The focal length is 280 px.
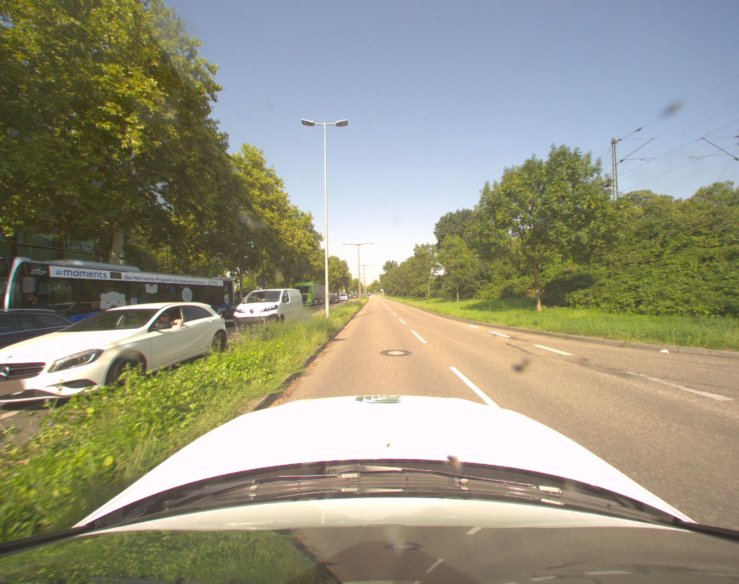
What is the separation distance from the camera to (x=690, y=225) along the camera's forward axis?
14934 millimetres

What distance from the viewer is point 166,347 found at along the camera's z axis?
211 inches

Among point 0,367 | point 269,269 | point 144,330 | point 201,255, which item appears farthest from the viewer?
point 269,269

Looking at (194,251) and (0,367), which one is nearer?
(0,367)

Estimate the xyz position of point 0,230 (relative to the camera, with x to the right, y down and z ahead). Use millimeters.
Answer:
(-17752, -2788, 13107)

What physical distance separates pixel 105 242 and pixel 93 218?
29.4 feet

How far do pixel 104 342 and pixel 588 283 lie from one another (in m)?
20.4

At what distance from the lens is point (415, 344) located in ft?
29.1

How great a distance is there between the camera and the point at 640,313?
1140 cm

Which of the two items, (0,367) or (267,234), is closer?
(0,367)

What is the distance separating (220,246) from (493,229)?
2307cm

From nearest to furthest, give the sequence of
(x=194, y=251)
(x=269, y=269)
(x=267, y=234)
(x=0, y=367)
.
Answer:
(x=0, y=367) < (x=194, y=251) < (x=267, y=234) < (x=269, y=269)

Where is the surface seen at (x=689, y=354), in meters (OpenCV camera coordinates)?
(7.79, 1.57, 6.84)

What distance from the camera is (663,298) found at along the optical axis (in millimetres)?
11206

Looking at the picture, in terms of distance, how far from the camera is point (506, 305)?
19860 mm

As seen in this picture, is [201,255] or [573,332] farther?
[201,255]

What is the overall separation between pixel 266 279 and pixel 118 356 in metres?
39.7

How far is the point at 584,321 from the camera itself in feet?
35.6

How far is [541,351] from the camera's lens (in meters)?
7.51

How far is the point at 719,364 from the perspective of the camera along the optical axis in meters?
5.94

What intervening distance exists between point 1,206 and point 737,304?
27451 millimetres

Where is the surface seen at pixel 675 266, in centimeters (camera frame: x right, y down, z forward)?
(1399, -108, 1286)

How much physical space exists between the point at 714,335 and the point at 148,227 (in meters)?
23.3
